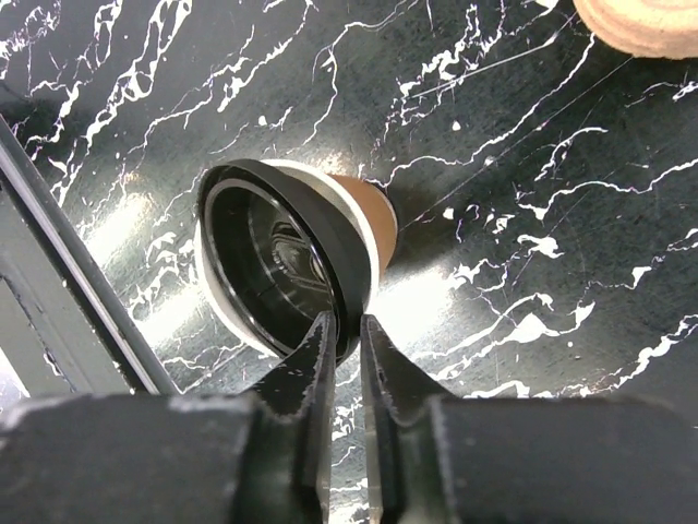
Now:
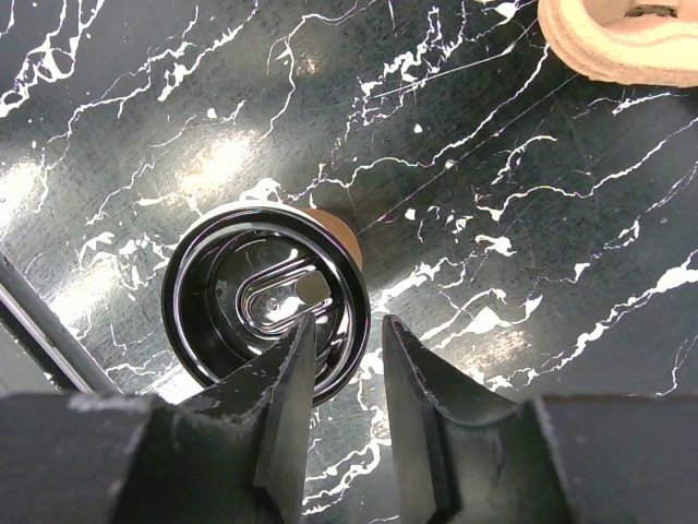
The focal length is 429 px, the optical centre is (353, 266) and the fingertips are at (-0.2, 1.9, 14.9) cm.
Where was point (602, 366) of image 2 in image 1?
[671, 388]
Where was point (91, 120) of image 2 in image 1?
[162, 132]
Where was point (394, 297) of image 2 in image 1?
[431, 299]
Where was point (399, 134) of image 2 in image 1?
[437, 133]
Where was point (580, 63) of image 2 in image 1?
[619, 38]
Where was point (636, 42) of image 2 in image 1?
[679, 5]
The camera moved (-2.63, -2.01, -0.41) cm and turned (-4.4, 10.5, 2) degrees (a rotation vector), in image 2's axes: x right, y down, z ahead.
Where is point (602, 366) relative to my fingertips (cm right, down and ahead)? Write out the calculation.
In image 1: (671, 388)
Lens distortion: small
Without the rotation = (671, 388) rotated by (4.4, -10.5, -2) degrees = (562, 334)
Disparity in x = 562 - 602 = -40 px
Pixels from centre = 562 - 353 = 209 px
Depth = (focal length * move right - pixels from centre * move ahead) / disparity = (429 * (-2.63) - 209 * (-0.41)) / (-40) = (-1128.27 - (-85.69)) / (-40) = -1042.58 / (-40) = 26.1 cm
Right of the camera: about 15.4 cm
Down from the camera: about 6.1 cm
From the fingertips = (right, down, depth) - fingertips = (15.4, 6.1, 26.1) - (-0.2, 1.9, 14.9) = (15.6, 4.2, 11.2) cm
Would the fingertips close on that exact spot? no
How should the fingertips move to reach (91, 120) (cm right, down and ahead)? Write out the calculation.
In image 1: (162, 132)
Lens distortion: small
Without the rotation = (162, 132) rotated by (4.4, -10.5, -2) degrees = (44, 87)
Disparity in x = 44 - 91 = -47 px
Pixels from centre = 44 - 353 = -309 px
Depth = (focal length * move right - pixels from centre * move ahead) / disparity = (429 * (-2.63) - (-309) * (-0.41)) / (-47) = (-1128.27 - 126.69) / (-47) = -1254.96 / (-47) = 26.7 cm
Right of the camera: about -16.5 cm
Down from the camera: about -9.2 cm
From the fingertips = (right, down, depth) - fingertips = (-16.5, -9.2, 26.7) - (-0.2, 1.9, 14.9) = (-16.3, -11.1, 11.8) cm
Would the fingertips close on that exact spot? no
